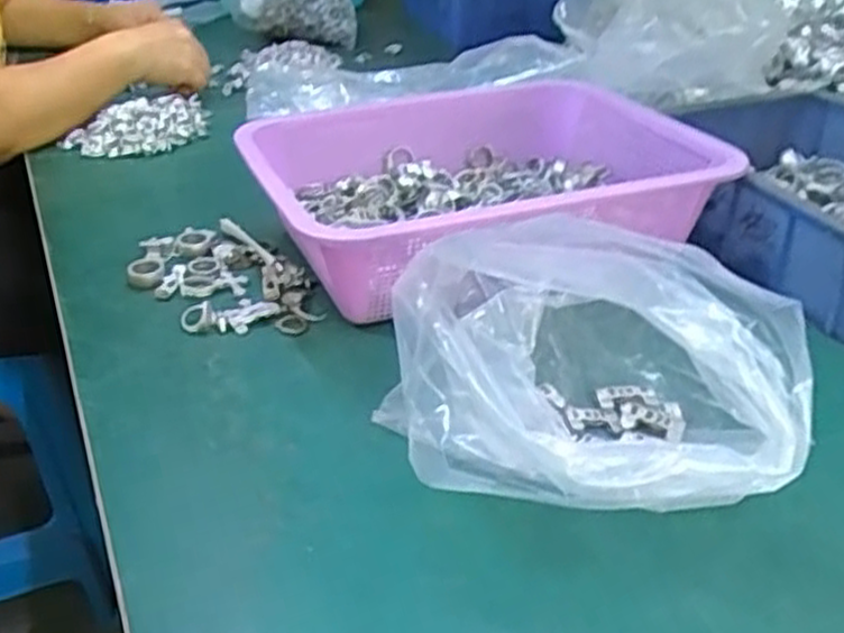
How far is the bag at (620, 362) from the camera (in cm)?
39.9
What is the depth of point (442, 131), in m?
0.577
